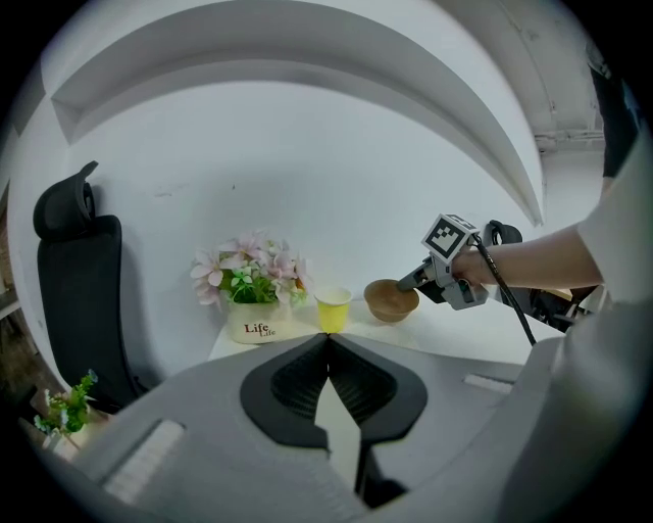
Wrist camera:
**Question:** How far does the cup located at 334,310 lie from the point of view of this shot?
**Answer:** 270 mm

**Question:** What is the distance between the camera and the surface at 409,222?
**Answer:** 424 mm

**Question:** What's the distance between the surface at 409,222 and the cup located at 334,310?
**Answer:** 348 mm

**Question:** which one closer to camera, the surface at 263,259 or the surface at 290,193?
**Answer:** the surface at 263,259

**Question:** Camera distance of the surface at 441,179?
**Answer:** 431 mm

